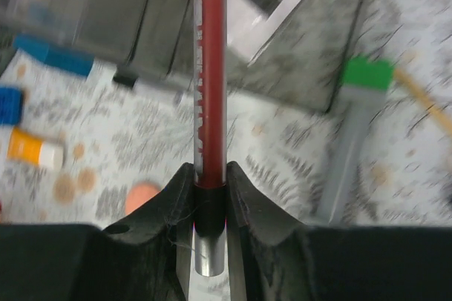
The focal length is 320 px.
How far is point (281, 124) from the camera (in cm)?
29.2
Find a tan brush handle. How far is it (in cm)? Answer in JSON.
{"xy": [444, 127], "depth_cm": 23.4}
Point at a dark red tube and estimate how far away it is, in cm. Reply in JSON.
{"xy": [211, 59], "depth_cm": 12.4}
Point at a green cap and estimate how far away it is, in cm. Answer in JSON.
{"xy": [368, 73], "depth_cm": 23.4}
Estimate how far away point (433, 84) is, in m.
0.243
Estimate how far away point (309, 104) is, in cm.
28.1
